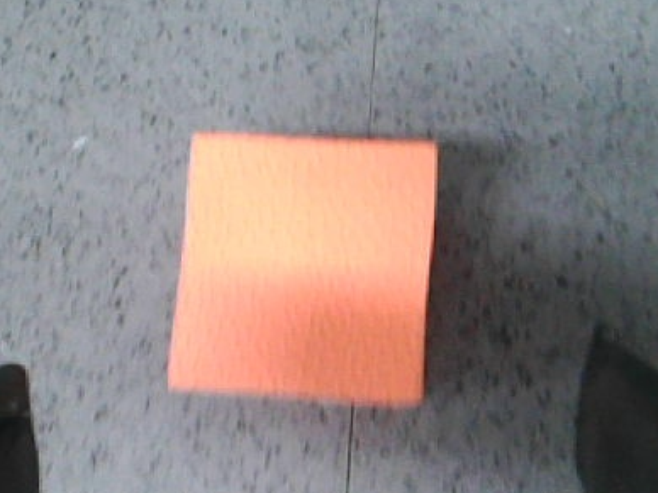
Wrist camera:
Prompt: Distance of the point at (328,299) from the lens? Measure in cm. Just the number.
Response: 19.6

Prompt: What distance separates the point at (657,216) from the camera? Measure in cm. Just the number.
Response: 25.5

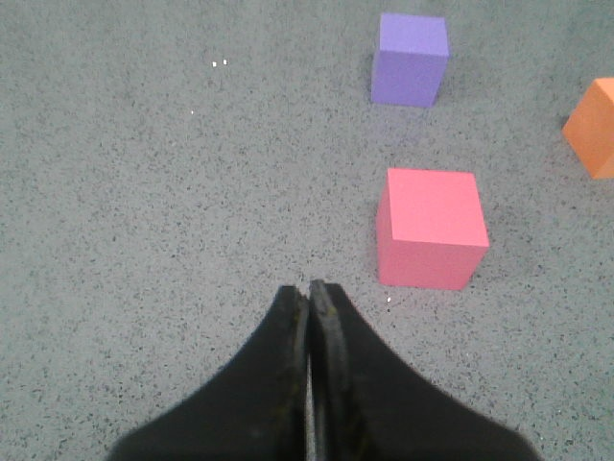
Prompt: Distance of the point at (533,386) from the lens? Measure in cm. Just the number.
Response: 30.0

Prompt: What distance separates the point at (374,365) from the camera? Measure in cm. Just the number.
Response: 7.7

